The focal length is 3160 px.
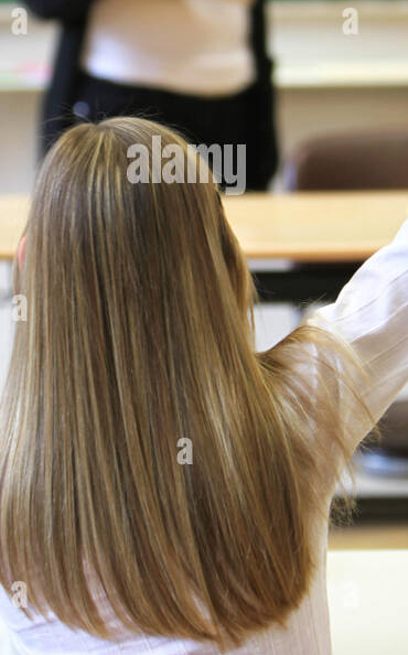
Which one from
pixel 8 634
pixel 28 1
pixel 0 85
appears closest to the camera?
pixel 8 634

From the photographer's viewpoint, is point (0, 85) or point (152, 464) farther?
point (0, 85)

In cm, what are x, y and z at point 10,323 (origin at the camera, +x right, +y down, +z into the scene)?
(-48, -1, 789)

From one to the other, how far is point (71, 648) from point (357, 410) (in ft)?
0.98

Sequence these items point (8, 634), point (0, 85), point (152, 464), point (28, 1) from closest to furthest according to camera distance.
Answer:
point (152, 464), point (8, 634), point (28, 1), point (0, 85)

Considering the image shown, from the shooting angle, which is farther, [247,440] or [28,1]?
[28,1]

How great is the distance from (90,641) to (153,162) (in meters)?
0.38

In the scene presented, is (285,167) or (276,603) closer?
(276,603)

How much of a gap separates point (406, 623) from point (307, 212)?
9.12ft

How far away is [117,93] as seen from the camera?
610 centimetres

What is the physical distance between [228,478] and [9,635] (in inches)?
20.3

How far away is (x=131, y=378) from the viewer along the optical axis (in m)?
2.42

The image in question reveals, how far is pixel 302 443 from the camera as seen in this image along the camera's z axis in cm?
250

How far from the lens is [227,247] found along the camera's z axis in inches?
99.2

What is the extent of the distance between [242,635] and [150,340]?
0.80ft

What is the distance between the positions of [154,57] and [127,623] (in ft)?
12.2

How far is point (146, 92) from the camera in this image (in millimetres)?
6085

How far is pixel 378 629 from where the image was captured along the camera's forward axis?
3.03 metres

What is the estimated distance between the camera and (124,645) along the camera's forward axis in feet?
8.13

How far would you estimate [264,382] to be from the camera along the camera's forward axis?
246cm

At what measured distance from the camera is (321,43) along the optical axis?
294 inches

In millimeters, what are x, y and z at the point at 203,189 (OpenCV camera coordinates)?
(0, -108, 2468)

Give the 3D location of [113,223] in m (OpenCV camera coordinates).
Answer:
(-0.07, -0.08, 2.42)
